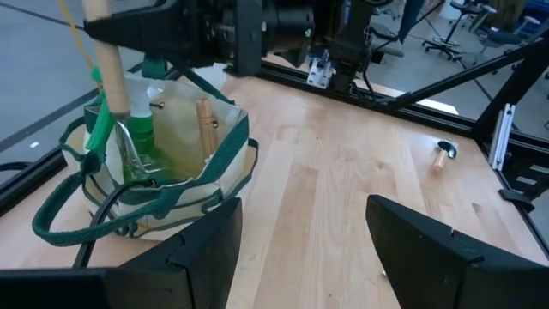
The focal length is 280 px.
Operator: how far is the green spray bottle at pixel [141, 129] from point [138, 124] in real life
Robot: Around 6 millimeters, point to point.
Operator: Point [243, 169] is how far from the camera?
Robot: 286 millimeters from the camera.
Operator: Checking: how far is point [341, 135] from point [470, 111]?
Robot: The distance is about 3063 millimeters.
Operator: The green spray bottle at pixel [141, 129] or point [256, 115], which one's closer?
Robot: That's the green spray bottle at pixel [141, 129].
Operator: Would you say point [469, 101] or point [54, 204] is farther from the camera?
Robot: Point [469, 101] is further away.
